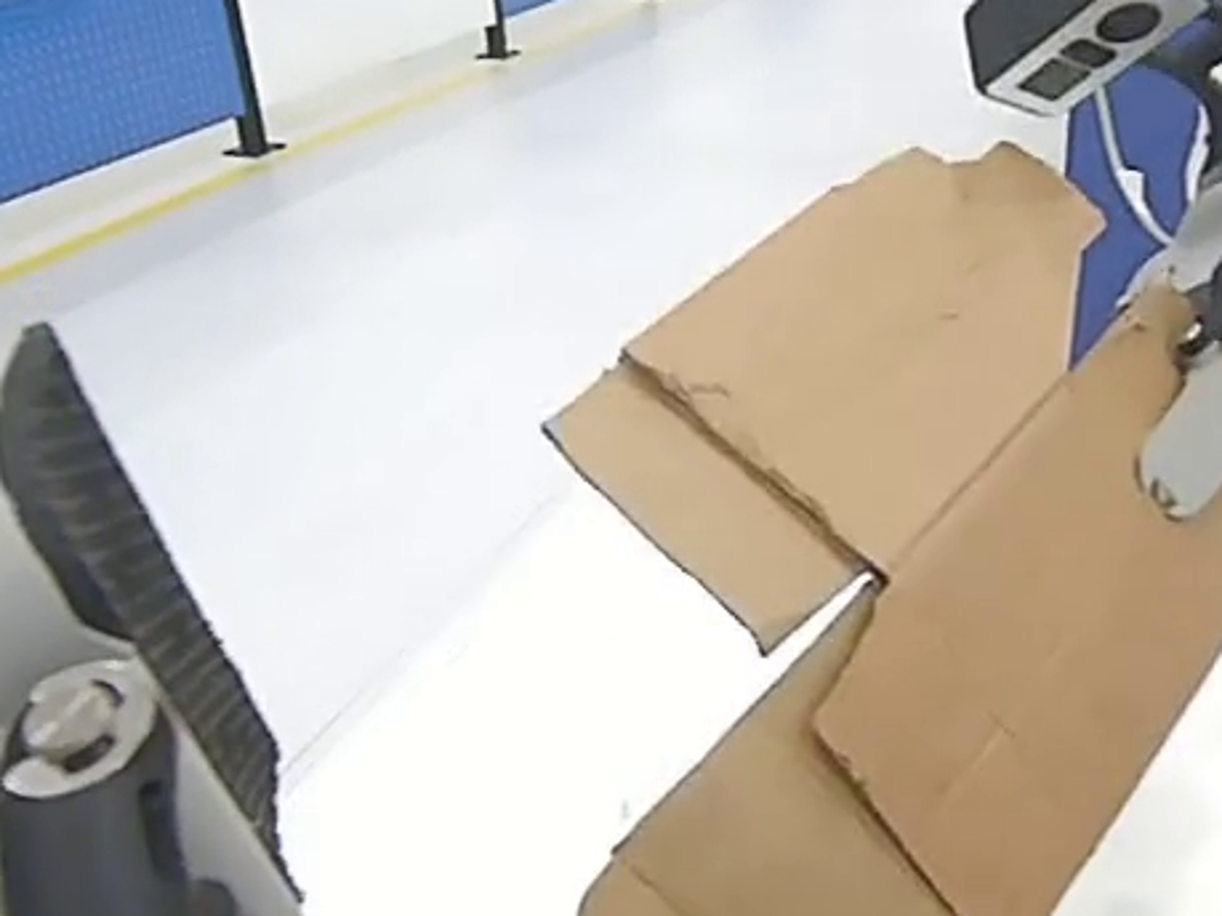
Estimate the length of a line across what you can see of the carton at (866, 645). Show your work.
Physical size ≈ 14.9 cm
Endpoints: (560, 445), (1118, 809)
Apparent size = √((1118 − 560)² + (809 − 445)²) = 666 px
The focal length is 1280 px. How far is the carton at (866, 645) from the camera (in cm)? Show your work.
Distance from the camera = focal length × physical size / apparent size = 1280 × 14.9 / 666 = 28.6 cm
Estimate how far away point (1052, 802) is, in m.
0.280
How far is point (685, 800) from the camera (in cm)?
24.7
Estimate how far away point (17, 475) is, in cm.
8.7
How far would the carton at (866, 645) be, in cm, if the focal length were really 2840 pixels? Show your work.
Distance from the camera = focal length × physical size / apparent size = 2840 × 14.9 / 666 = 63.5 cm
